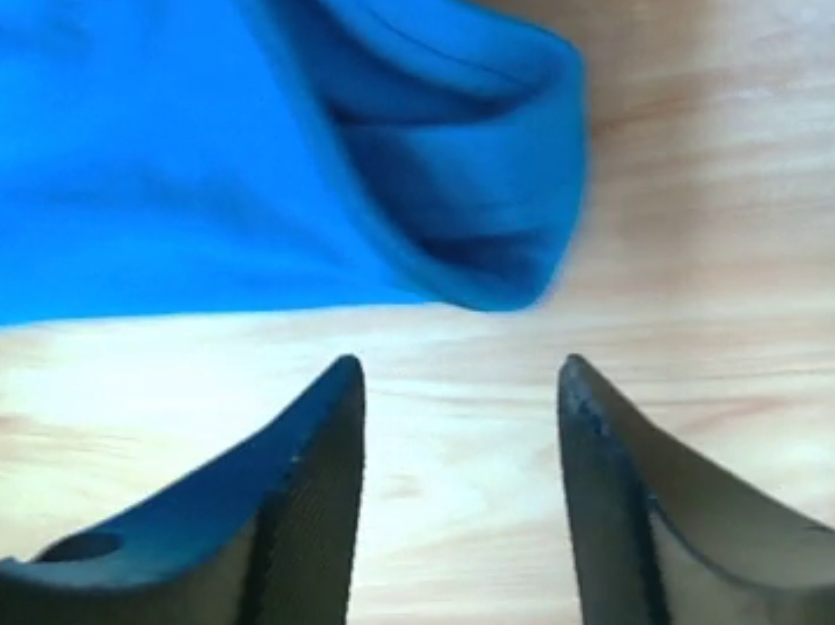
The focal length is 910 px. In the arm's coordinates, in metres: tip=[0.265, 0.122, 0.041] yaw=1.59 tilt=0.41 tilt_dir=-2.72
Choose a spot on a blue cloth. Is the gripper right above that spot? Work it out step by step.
Blue cloth: pixel (87, 47)
Spot straight below the gripper: (478, 332)
Gap right in the picture: about -0.069 m
Gap up in the picture: about 0.047 m
Picture right, in the arm's axes = (cos(yaw), sin(yaw)) = (cos(1.59), sin(1.59)) = (-0.019, 1.000)
Picture up, in the arm's axes = (-sin(yaw), cos(yaw)) = (-1.000, -0.019)
Move = gap right * picture right + gap up * picture up = -0.069 * (-0.019, 1.000) + 0.047 * (-1.000, -0.019) = (-0.046, -0.070) m
New position = tip + move = (0.265, 0.122) + (-0.046, -0.070) = (0.219, 0.052) m
Distance to move = sqrt((-0.046)^2 + (-0.070)^2) = 0.084 m
Lined up (within 0.02 m)? 0.084 >= 0.02, so no
